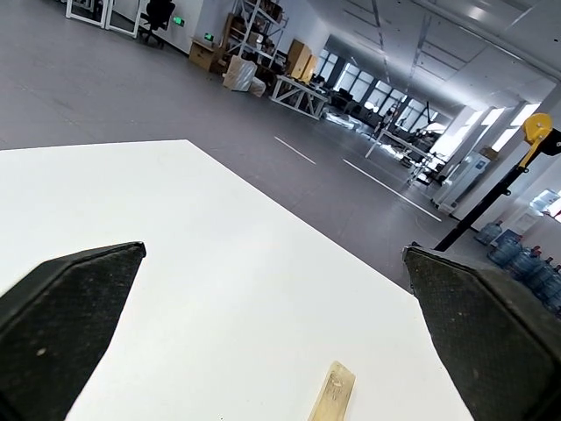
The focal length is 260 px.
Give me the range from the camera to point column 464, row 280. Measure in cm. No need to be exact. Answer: 7 centimeters
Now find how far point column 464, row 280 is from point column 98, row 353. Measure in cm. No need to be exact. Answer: 10 centimeters
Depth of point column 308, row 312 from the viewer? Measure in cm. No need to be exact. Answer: 33 centimeters
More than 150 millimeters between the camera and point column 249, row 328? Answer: Yes
